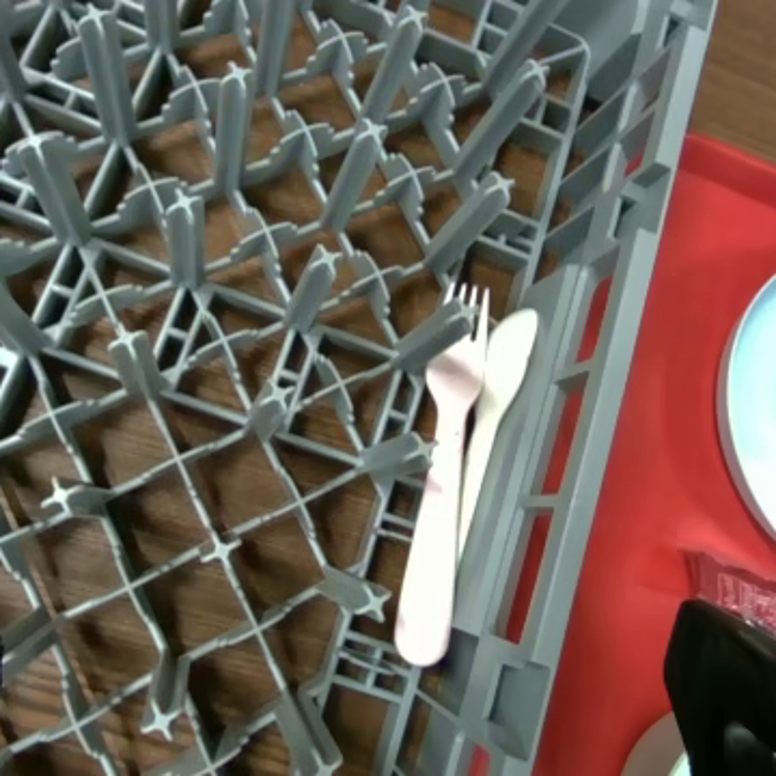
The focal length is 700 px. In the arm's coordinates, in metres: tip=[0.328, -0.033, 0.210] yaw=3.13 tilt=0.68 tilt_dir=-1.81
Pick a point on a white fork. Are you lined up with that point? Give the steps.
White fork: at (445, 496)
Where the gripper would land if lowered vertically: (241, 566)
Gap right in the picture ≈ 0.081 m
Gap up in the picture ≈ 0.030 m
Picture right, in the arm's axes = (cos(yaw), sin(yaw)) = (cos(3.13), sin(3.13)) = (-1.000, 0.012)
Picture up, in the arm's axes = (-sin(yaw), cos(yaw)) = (-0.012, -1.000)
Move = gap right · picture right + gap up · picture up = 0.081 · (-1.000, 0.012) + 0.030 · (-0.012, -1.000) = (-0.081, -0.029) m
Goal = tip + move = (0.328, -0.033) + (-0.081, -0.029) = (0.247, -0.062) m
Length of the move = √((-0.081)² + (-0.029)²) = 0.086 m
Lined up (within 0.02 m)? 0.086 ≥ 0.02, so no
